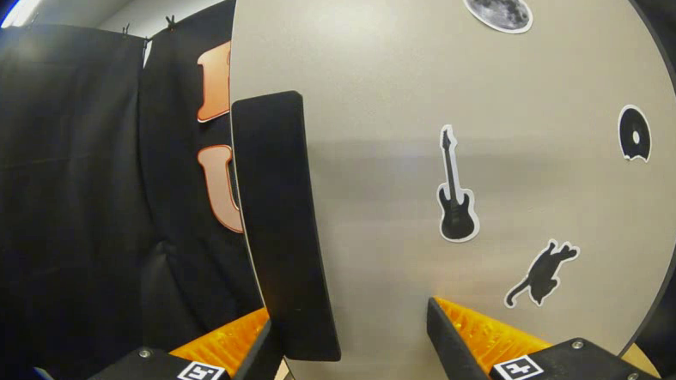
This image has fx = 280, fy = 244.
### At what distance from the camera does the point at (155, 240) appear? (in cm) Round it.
Roughly 79 centimetres.

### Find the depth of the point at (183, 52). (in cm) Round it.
Roughly 76 centimetres.

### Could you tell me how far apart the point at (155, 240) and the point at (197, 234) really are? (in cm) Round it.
Roughly 19 centimetres.

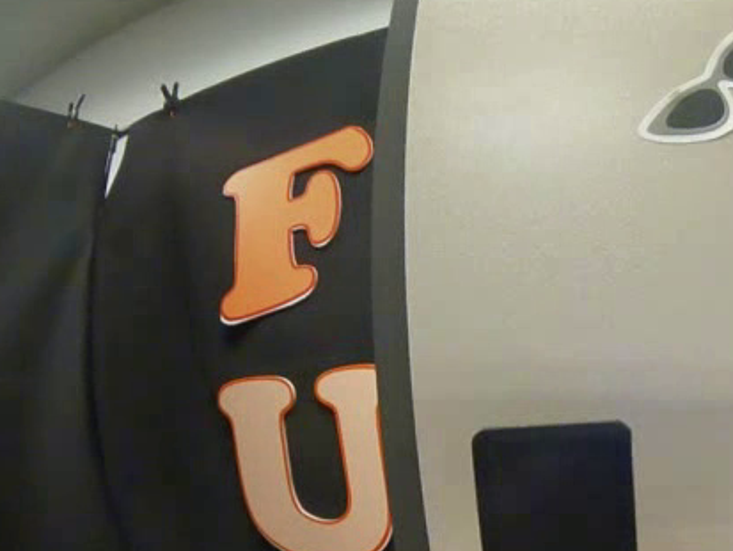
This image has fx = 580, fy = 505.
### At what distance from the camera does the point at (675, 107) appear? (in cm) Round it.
Roughly 15 centimetres.

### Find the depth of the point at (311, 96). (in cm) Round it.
Roughly 95 centimetres.

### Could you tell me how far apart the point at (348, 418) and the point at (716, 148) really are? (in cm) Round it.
Roughly 65 centimetres.

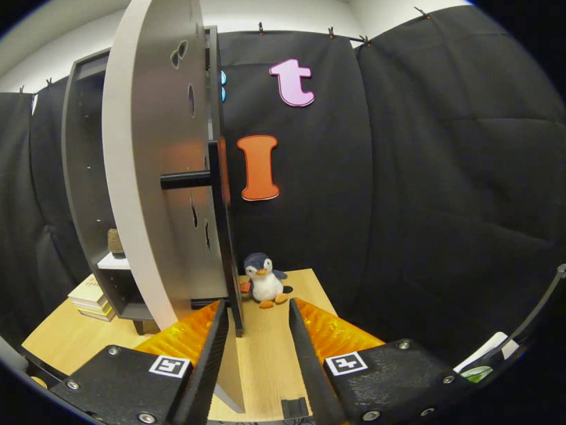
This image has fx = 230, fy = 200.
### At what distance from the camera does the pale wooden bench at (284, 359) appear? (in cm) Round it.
Roughly 46 centimetres.

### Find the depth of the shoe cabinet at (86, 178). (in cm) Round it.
Roughly 40 centimetres.

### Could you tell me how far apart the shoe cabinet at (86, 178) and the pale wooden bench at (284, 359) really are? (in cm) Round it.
Roughly 72 centimetres.

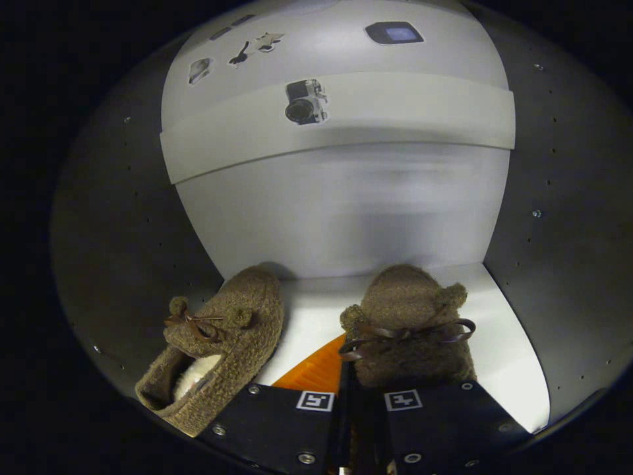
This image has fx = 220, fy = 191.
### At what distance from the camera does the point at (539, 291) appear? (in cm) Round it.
Roughly 10 centimetres.

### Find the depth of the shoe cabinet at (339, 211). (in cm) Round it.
Roughly 19 centimetres.

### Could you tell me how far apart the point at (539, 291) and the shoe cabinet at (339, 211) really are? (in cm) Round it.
Roughly 20 centimetres.

